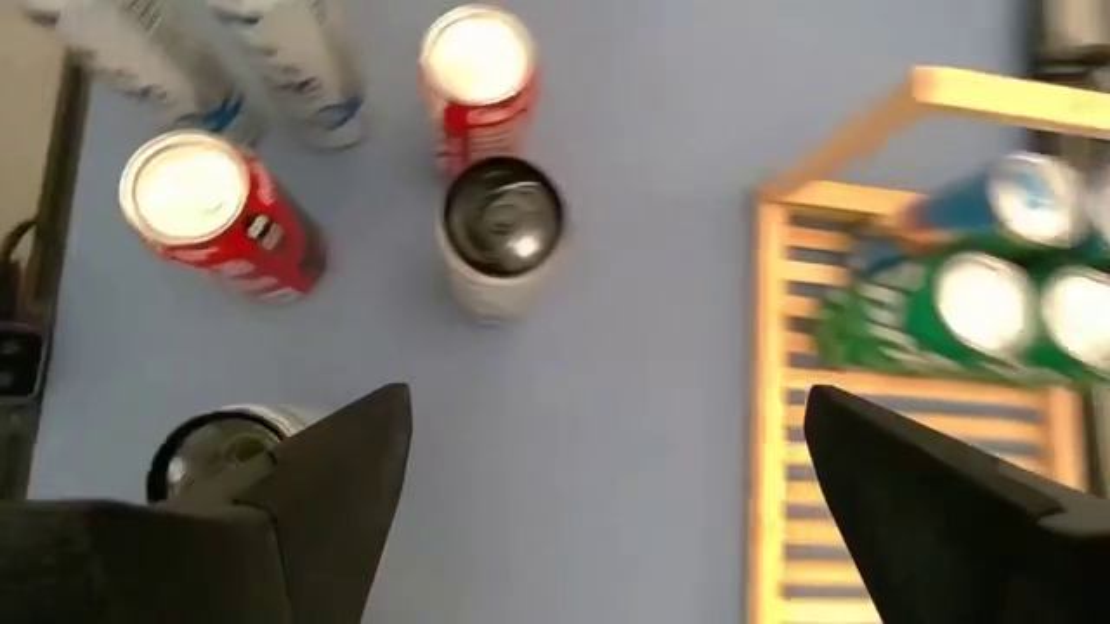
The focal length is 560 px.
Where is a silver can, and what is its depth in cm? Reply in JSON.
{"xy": [503, 219], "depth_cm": 24.0}
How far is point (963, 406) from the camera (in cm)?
42.4
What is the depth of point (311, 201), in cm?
37.5
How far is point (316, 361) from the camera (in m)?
0.362
